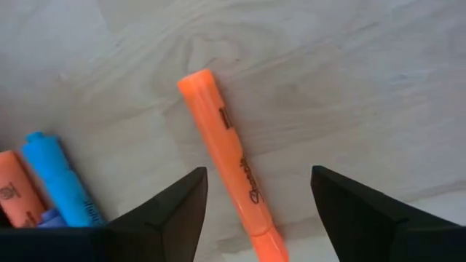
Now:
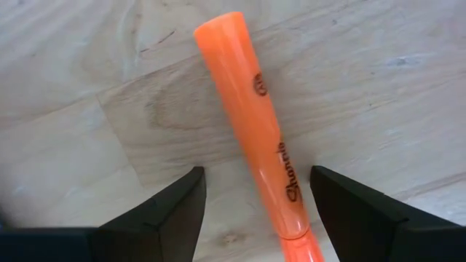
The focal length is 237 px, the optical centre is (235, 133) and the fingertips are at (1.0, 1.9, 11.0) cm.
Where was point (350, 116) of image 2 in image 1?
[356, 123]
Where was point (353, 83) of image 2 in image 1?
[357, 95]
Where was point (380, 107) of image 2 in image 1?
[384, 115]
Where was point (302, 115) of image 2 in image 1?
[314, 122]
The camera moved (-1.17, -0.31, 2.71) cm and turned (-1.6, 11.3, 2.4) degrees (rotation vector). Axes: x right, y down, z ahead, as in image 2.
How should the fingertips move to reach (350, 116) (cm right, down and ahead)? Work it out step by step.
Match in image 1: (356, 123)
Lens distortion: small
Without the rotation = (356, 123) rotated by (1.6, -11.3, -2.4) degrees = (301, 114)
Disparity in x = 301 − 350 = -49 px
Pixels from centre = 301 − 235 = 66 px
Depth = (focal length × move right − pixels from centre × move ahead) ÷ disparity = (237 × (-1.17) − 66 × 2.71) ÷ (-49) = (-277.29 − 178.86) ÷ (-49) = -456.15 ÷ (-49) = 9.3 cm
Right of the camera = (x − centre x) × depth ÷ focal length = (350 − 235) × 9.3 ÷ 237 = 4.5 cm
Down from the camera = (y − centre y) × depth ÷ focal length = (116 − 133) × 9.3 ÷ 237 = -0.7 cm
Offset = (right, down, depth) − fingertips = (4.5, -0.7, 9.3) − (1.0, 1.9, 11.0) = (3.5, -2.6, -1.7) cm
If I closed now, would that point be between the fingertips? no
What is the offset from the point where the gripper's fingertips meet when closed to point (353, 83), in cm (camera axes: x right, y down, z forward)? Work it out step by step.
Match in image 1: (357, 95)
Lens distortion: small
Without the rotation = (357, 95) rotated by (1.6, -11.3, -2.4) degrees = (301, 87)
Disparity in x = 301 − 353 = -52 px
Pixels from centre = 301 − 235 = 66 px
Depth = (focal length × move right − pixels from centre × move ahead) ÷ disparity = (237 × (-1.17) − 66 × 2.71) ÷ (-52) = (-277.29 − 178.86) ÷ (-52) = -456.15 ÷ (-52) = 8.8 cm
Right of the camera = (x − centre x) × depth ÷ focal length = (353 − 235) × 8.8 ÷ 237 = 4.4 cm
Down from the camera = (y − centre y) × depth ÷ focal length = (83 − 133) × 8.8 ÷ 237 = -1.9 cm
Offset = (right, down, depth) − fingertips = (4.4, -1.9, 8.8) − (1.0, 1.9, 11.0) = (3.4, -3.8, -2.2) cm
If I closed now, would that point be between the fingertips? no
